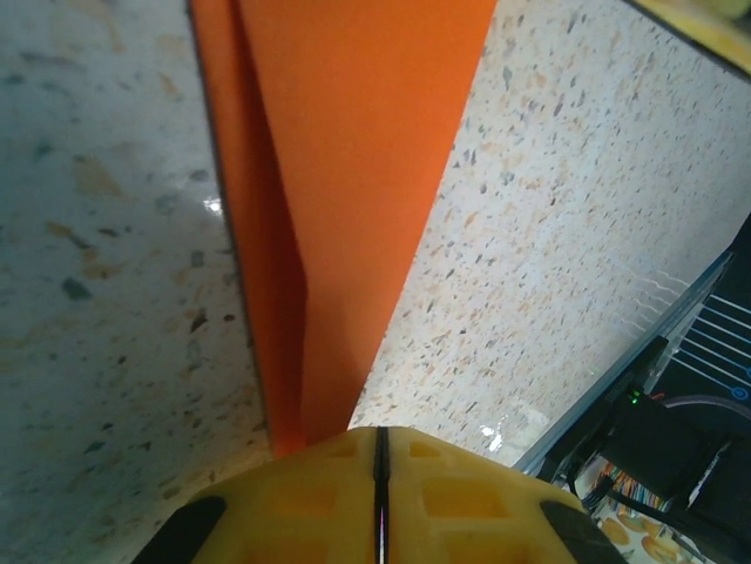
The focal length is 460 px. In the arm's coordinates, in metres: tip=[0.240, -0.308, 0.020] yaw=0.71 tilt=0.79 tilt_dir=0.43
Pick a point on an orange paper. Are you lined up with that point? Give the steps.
Orange paper: pixel (337, 96)
Spot straight below the gripper: (348, 418)
Error right in the picture ≈ -0.001 m
Error up in the picture ≈ 0.068 m
Picture right, in the arm's axes = (cos(yaw), sin(yaw)) = (cos(0.71), sin(0.71)) = (0.758, 0.652)
Picture up, in the arm's axes = (-sin(yaw), cos(yaw)) = (-0.652, 0.758)
Move = error right * picture right + error up * picture up = -0.001 * (0.758, 0.652) + 0.068 * (-0.652, 0.758) = (-0.045, 0.051) m
Target = tip + move = (0.240, -0.308) + (-0.045, 0.051) = (0.195, -0.257) m
Length of the move = sqrt((-0.045)^2 + 0.051^2) = 0.068 m
Lined up (within 0.02 m)? 0.068 >= 0.02, so no
